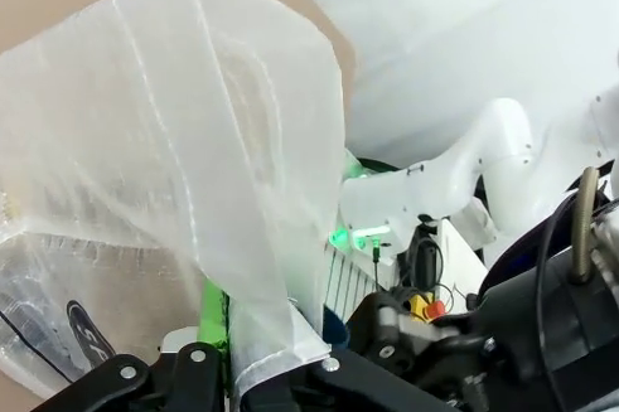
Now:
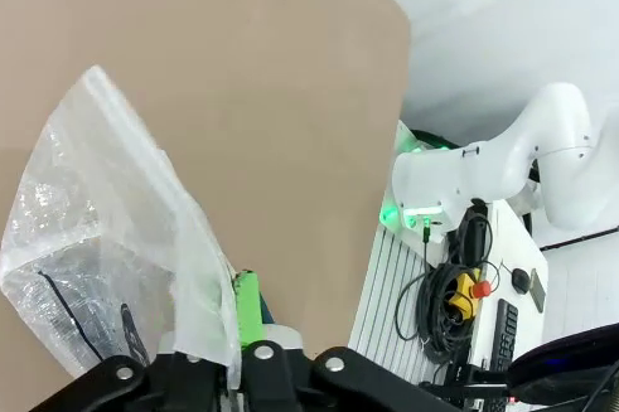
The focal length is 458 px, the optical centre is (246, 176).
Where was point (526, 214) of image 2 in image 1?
[478, 250]
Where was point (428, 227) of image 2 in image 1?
[377, 247]
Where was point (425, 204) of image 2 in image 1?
[373, 224]
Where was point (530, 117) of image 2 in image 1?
[472, 133]
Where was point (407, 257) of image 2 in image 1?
[359, 279]
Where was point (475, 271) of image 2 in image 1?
[428, 294]
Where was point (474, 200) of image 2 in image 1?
[421, 217]
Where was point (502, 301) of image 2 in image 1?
hidden
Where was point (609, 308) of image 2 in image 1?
hidden
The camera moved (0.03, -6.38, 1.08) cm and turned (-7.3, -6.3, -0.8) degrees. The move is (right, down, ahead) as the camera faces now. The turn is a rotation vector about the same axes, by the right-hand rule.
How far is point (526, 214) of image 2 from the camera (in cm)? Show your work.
Same point in image 1: (478, 250)
Lens distortion: too large to triangulate
Depth ≈ 193.3 cm
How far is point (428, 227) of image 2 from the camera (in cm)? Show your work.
Same point in image 1: (377, 247)
Lens distortion: too large to triangulate
Depth ≈ 84.3 cm
